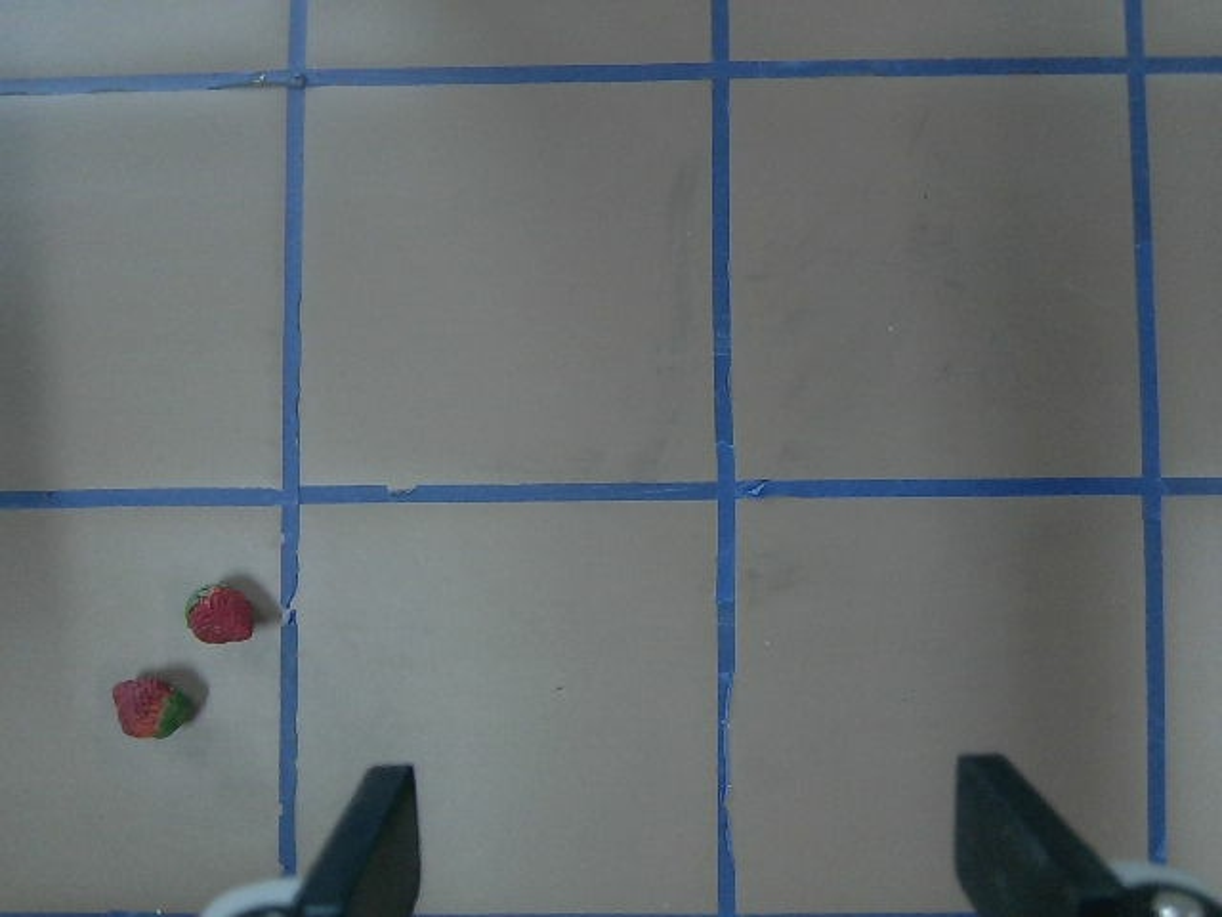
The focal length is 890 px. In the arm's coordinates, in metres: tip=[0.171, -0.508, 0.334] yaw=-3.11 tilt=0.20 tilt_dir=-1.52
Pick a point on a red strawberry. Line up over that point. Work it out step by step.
Red strawberry: at (218, 610)
Going straight down, the gripper lands at: (646, 621)
Offset right in the picture ~ -0.224 m
Offset up in the picture ~ 0.013 m
Picture right, in the arm's axes = (cos(yaw), sin(yaw)) = (cos(-3.11), sin(-3.11)) = (-1.000, -0.032)
Picture up, in the arm's axes = (-sin(yaw), cos(yaw)) = (0.032, -1.000)
Move = offset right * picture right + offset up * picture up = -0.224 * (-1.000, -0.032) + 0.013 * (0.032, -1.000) = (0.224, -0.006) m
Target = tip + move = (0.171, -0.508) + (0.224, -0.006) = (0.395, -0.514) m
Length of the move = sqrt(0.224**2 + (-0.006)**2) = 0.224 m
Lined up before moving (within 0.02 m)? 0.224 >= 0.02, so no
